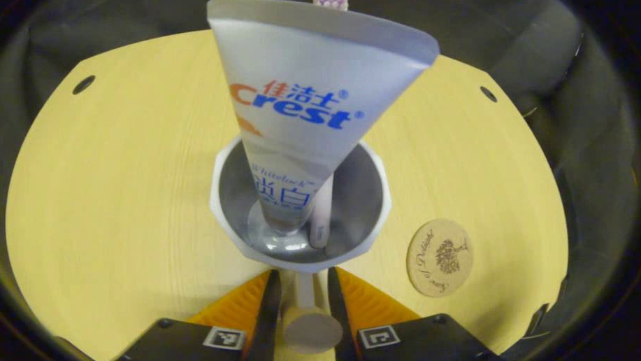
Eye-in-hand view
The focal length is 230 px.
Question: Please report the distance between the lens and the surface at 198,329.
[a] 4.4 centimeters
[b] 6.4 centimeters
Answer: [b] 6.4 centimeters

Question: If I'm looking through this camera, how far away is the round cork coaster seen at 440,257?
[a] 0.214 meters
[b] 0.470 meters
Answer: [a] 0.214 meters

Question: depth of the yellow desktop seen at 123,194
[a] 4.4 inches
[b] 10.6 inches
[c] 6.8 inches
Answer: [c] 6.8 inches

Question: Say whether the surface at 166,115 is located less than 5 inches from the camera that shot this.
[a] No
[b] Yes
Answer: [a] No

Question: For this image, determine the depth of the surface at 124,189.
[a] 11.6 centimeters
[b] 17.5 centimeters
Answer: [b] 17.5 centimeters

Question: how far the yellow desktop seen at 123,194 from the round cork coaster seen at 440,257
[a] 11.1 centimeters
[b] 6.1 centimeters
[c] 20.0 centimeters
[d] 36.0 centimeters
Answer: [d] 36.0 centimeters

